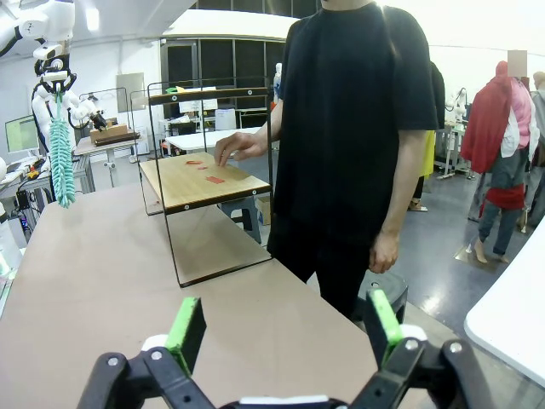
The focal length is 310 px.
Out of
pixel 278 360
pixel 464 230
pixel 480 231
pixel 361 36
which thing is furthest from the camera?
pixel 464 230

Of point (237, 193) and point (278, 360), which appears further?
point (237, 193)

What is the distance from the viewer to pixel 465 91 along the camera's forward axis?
390.5cm

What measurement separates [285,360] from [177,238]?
0.453m

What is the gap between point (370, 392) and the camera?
0.074 meters

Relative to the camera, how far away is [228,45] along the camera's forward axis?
5886 millimetres

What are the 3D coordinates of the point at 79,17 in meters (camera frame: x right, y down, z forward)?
(-2.846, -2.899, 3.196)

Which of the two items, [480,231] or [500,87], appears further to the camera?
[480,231]

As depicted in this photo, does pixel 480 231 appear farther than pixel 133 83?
No

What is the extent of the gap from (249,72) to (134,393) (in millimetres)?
7161

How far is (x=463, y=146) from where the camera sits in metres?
1.905

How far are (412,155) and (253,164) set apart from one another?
3403 mm

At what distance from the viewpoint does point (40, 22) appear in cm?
55.4

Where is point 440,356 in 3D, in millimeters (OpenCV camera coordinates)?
(58, 49, 86)

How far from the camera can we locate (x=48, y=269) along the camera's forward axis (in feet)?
1.926

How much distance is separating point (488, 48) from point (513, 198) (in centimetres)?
390.9

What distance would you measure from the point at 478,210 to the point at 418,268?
4.185 ft

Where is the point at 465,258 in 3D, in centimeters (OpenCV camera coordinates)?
(150.0, 34.9, 203.0)

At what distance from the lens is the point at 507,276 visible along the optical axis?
0.518 m

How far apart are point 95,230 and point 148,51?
600.8 cm

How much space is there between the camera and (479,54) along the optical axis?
3876mm

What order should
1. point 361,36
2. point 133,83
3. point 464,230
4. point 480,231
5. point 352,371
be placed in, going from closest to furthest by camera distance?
point 352,371 → point 361,36 → point 480,231 → point 464,230 → point 133,83

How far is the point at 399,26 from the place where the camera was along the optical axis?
1.611 feet
